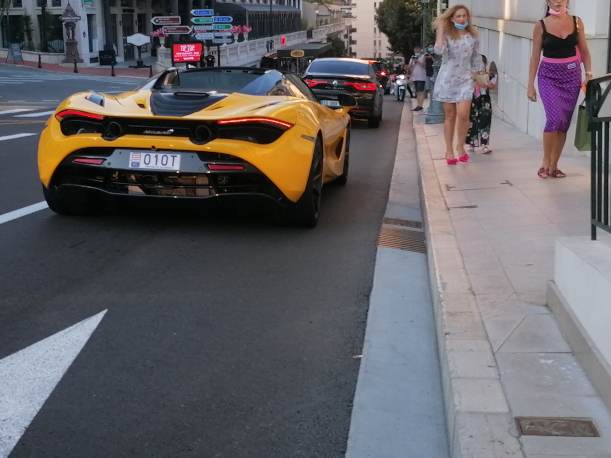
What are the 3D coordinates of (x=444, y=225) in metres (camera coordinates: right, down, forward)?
(1.07, -0.03, 7.23)

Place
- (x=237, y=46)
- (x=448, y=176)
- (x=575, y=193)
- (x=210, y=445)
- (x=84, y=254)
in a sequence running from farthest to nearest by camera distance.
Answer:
1. (x=237, y=46)
2. (x=448, y=176)
3. (x=575, y=193)
4. (x=84, y=254)
5. (x=210, y=445)

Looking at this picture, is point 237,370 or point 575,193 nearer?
point 237,370

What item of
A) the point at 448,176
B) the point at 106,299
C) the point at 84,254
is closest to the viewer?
the point at 106,299

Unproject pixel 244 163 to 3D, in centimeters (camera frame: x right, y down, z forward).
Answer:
(-44, -47, 666)

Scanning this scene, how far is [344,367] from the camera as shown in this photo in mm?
4476

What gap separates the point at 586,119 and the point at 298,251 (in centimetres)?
240

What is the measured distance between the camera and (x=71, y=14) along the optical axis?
157 ft

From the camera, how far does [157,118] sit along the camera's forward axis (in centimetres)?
667

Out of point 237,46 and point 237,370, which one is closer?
point 237,370

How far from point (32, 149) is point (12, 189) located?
398cm

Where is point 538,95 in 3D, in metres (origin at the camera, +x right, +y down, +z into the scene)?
(2.49, -1.44, 10.03)

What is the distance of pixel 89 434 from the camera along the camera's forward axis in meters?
3.56

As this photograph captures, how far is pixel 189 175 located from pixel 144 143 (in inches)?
15.6

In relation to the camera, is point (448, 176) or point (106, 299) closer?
point (106, 299)

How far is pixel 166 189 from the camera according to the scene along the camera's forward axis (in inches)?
268

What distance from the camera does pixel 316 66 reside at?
66.3 feet

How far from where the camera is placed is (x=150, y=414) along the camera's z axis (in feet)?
12.4

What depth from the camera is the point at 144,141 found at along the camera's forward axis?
6.68 metres

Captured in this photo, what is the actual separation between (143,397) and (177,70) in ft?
16.0

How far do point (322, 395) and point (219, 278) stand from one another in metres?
1.95

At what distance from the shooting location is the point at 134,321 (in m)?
4.93

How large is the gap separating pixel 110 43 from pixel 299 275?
202ft
